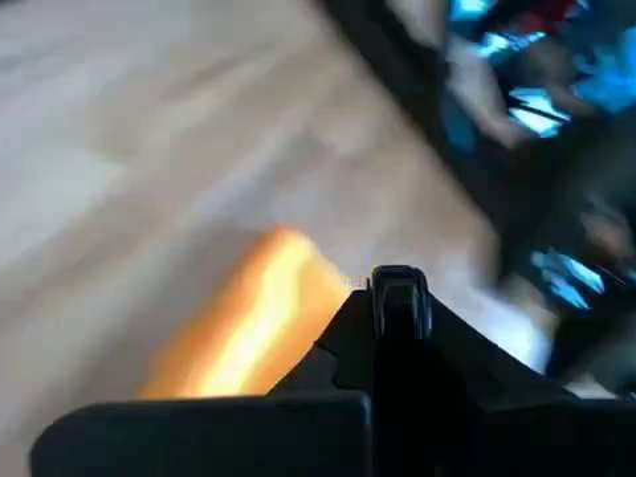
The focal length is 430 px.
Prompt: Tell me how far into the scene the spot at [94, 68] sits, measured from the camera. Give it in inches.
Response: Depth: 9.4 in.

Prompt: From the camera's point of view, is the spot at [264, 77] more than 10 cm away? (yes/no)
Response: Yes

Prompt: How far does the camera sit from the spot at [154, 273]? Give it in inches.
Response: Its depth is about 9.0 in.

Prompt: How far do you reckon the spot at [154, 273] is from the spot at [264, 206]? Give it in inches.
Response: Close to 3.0 in.

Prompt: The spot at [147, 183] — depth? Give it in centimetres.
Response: I'd say 23.9 cm.

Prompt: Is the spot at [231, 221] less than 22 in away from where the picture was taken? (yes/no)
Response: Yes

